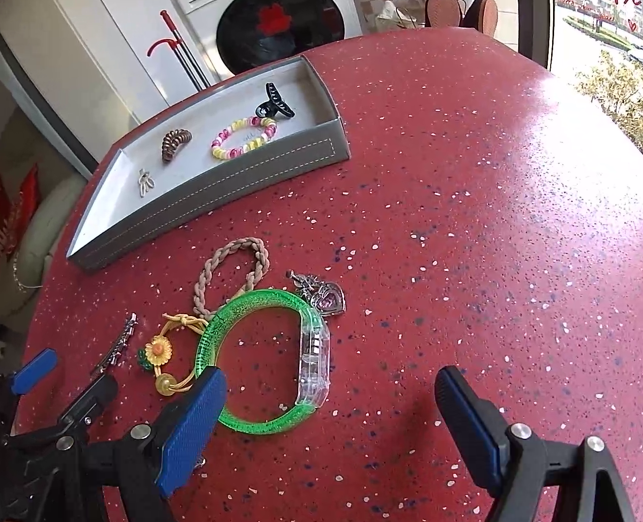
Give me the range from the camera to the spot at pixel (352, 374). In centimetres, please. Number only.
13.2
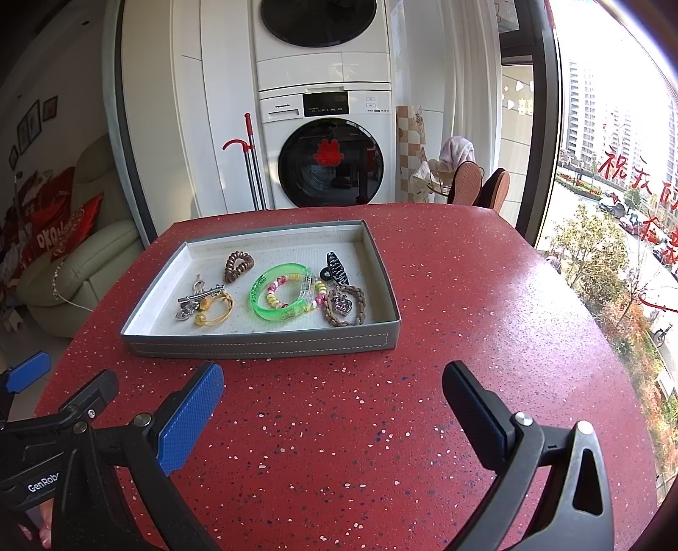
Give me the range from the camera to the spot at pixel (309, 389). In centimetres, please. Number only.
20.6
